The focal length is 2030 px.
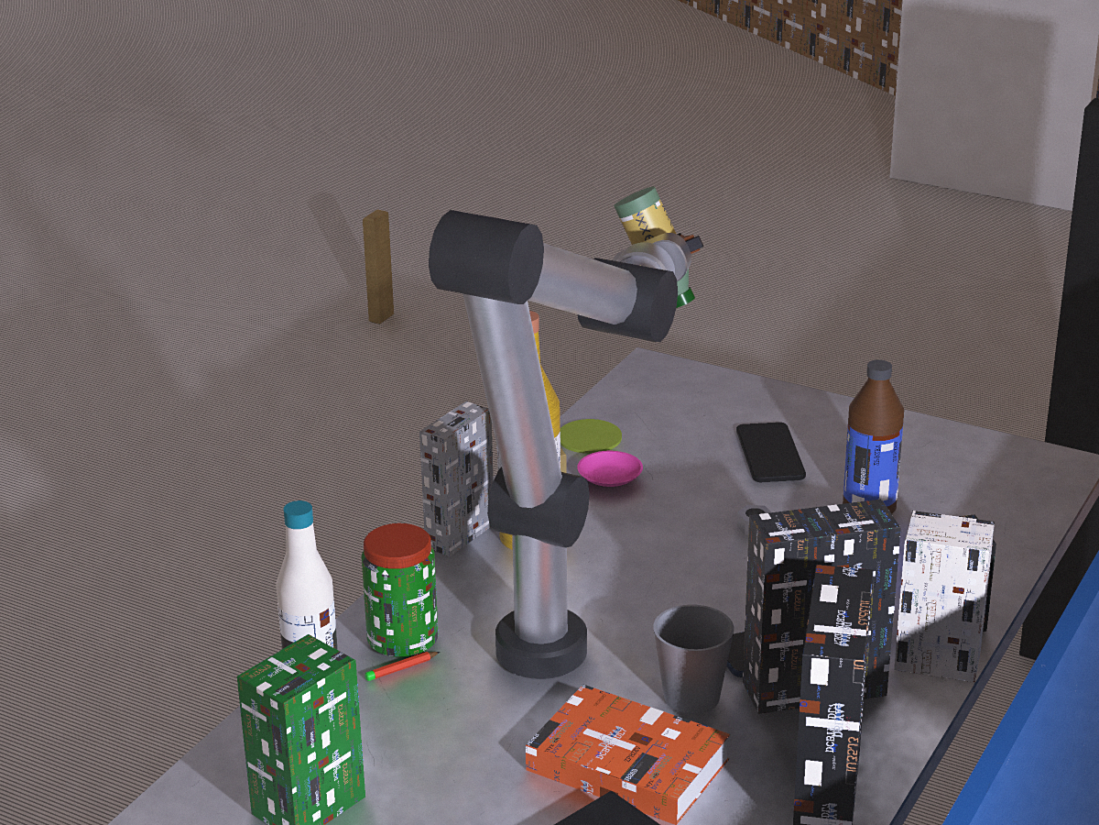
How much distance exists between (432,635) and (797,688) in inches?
16.31

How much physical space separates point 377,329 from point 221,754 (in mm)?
2748

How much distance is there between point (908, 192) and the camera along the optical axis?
5.518m

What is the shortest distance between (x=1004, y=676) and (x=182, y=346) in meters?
2.125

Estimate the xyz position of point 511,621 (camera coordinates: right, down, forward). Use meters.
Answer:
(-0.043, 0.235, 2.281)

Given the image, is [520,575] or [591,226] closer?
[520,575]

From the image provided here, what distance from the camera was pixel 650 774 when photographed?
2047 millimetres

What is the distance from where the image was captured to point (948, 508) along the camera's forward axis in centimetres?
254.8

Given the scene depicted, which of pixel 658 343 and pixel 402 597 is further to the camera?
pixel 658 343

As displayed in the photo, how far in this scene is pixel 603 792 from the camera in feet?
6.761

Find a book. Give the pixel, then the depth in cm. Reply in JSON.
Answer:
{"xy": [628, 753], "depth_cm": 207.7}

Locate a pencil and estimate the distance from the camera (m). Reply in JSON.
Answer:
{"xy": [399, 665], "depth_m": 2.257}

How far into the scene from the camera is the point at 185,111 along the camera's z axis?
20.147 feet

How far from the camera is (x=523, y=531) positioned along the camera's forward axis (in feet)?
7.119

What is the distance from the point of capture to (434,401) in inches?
177.40

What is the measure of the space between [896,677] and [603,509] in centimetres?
47.8

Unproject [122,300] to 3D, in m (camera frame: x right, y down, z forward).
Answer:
(-1.049, -0.275, 4.986)

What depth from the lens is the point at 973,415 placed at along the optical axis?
4419mm

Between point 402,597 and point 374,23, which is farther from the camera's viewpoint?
point 374,23
